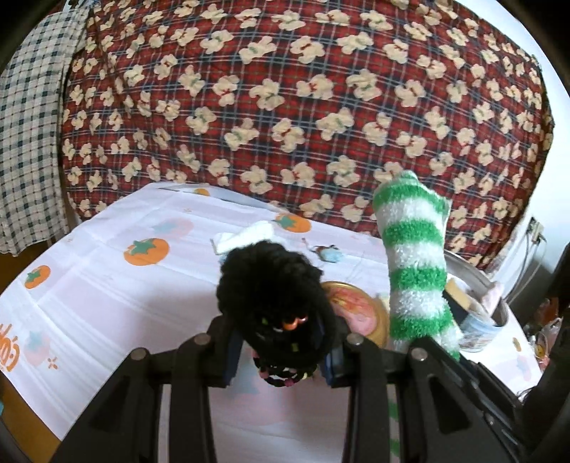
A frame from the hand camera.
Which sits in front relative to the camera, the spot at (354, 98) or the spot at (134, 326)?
The spot at (134, 326).
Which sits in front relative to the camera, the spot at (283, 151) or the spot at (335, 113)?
The spot at (335, 113).
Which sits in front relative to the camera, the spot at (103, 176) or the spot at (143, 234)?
The spot at (143, 234).
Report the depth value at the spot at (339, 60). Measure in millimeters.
318 millimeters.
